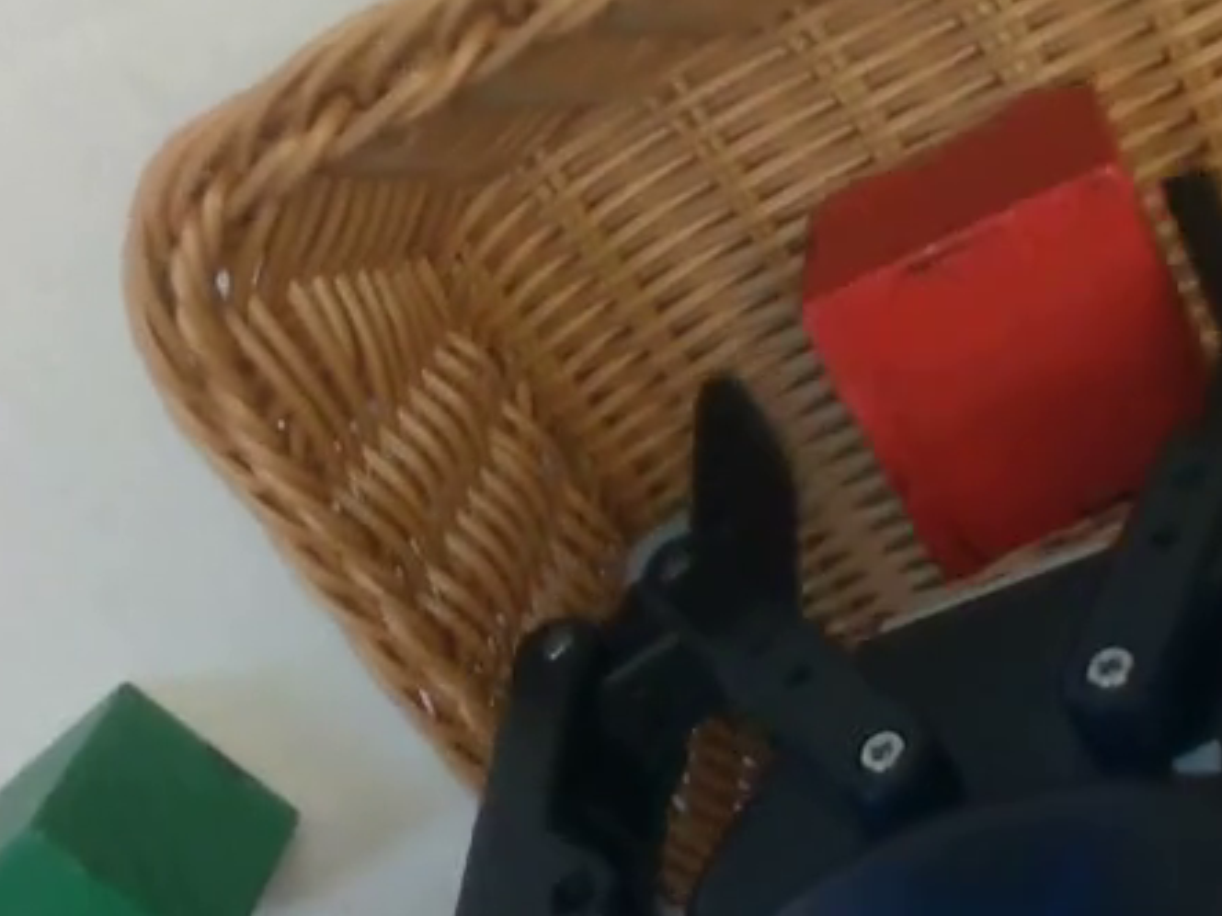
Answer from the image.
[INFO] the red block physical width (millimetres): 49
